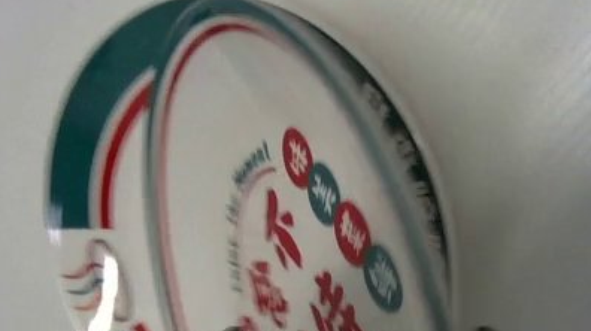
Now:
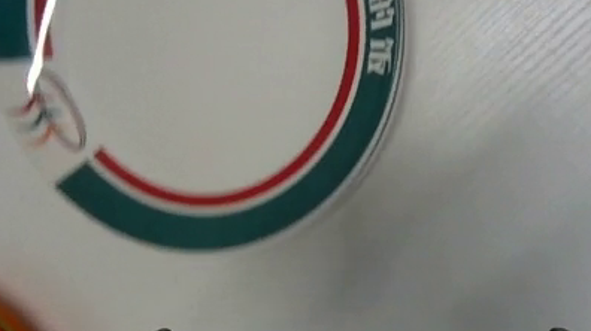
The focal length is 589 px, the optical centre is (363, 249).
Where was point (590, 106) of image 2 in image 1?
out of view
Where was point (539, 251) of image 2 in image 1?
out of view
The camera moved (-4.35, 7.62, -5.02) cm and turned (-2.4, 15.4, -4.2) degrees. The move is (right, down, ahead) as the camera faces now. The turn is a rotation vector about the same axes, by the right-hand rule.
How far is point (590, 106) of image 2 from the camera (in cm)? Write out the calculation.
Same point in image 1: out of view, so can't triangulate
Estimated depth ≈ 25.1 cm
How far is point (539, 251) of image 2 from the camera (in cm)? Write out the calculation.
Same point in image 1: out of view, so can't triangulate
Estimated depth ≈ 27.0 cm
